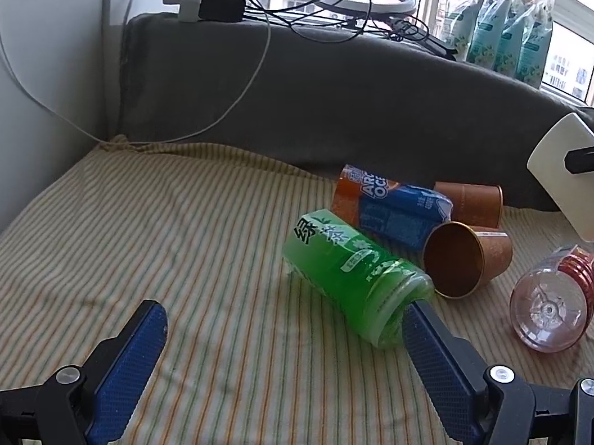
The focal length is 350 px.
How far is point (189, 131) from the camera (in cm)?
50.1
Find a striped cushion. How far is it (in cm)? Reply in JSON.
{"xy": [270, 426], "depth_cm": 18.0}
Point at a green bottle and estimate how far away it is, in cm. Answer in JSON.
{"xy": [355, 272], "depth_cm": 23.7}
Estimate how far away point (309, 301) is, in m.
0.281
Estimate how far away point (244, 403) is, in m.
0.193
